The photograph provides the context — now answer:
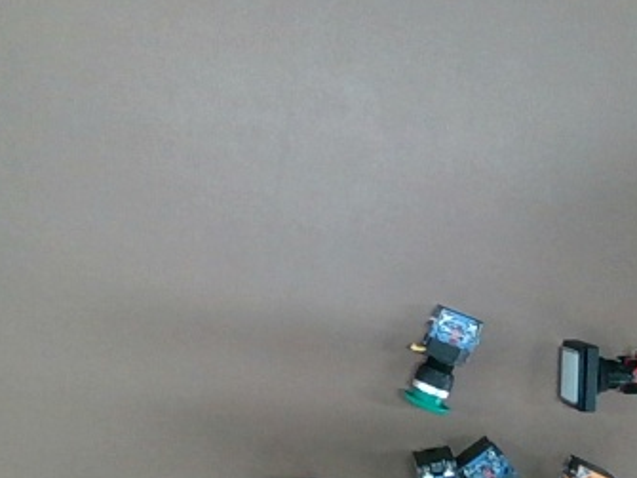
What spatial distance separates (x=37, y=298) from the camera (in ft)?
1.92

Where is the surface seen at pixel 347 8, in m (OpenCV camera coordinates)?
(0.022, -0.176, 0.568)

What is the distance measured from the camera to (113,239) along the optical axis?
58.0 centimetres

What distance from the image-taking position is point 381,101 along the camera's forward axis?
1.874 feet

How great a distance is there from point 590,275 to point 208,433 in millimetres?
327

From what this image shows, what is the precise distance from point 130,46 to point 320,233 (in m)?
0.21

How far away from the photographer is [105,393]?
1.924 ft

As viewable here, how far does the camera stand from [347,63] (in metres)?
0.57

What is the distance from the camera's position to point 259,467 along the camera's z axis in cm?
58.7

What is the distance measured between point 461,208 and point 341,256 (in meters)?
0.10

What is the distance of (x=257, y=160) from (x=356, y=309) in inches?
5.49

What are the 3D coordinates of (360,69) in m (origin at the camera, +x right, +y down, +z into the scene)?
(0.032, -0.130, 0.570)

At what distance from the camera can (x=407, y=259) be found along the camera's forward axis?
57.6cm

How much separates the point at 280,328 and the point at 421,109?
0.20 metres

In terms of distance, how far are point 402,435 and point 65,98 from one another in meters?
0.38

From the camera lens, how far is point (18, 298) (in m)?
0.58

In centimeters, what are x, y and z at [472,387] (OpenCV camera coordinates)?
(12.2, 11.8, 58.0)

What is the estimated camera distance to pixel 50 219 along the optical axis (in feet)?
1.91
